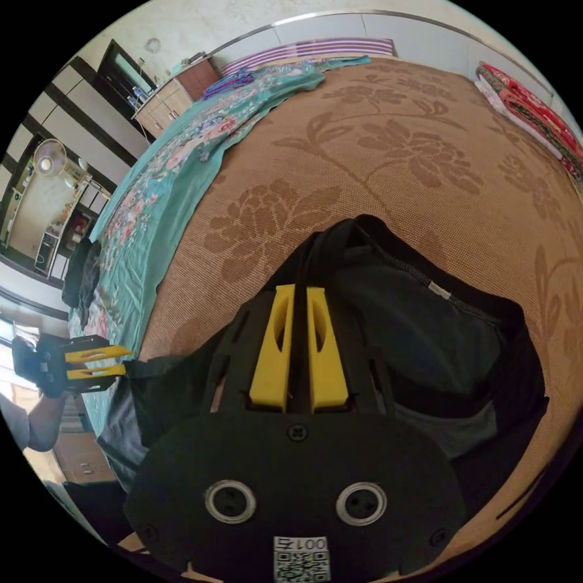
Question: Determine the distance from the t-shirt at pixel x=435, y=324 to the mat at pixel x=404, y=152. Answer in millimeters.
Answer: 262 millimeters

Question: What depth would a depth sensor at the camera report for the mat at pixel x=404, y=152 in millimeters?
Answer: 204 millimeters

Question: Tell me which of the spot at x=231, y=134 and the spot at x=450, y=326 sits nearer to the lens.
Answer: the spot at x=450, y=326

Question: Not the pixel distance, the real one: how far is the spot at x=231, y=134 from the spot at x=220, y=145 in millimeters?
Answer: 47 millimeters

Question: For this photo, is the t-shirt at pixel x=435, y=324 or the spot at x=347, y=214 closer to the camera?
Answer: the t-shirt at pixel x=435, y=324

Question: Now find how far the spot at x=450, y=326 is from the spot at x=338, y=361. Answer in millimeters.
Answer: 146 millimeters

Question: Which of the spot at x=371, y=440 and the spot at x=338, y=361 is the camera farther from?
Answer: the spot at x=338, y=361

